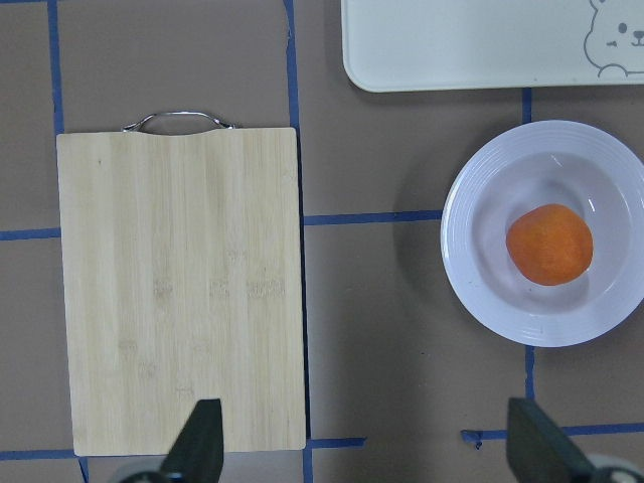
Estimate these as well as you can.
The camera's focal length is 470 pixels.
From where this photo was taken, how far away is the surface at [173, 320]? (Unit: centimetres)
47.1 centimetres
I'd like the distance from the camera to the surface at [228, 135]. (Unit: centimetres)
46.3 centimetres
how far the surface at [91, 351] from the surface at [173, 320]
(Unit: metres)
0.090 metres
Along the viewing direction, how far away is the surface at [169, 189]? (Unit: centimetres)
46.4 centimetres
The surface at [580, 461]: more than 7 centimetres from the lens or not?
yes
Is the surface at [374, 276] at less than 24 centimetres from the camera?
no
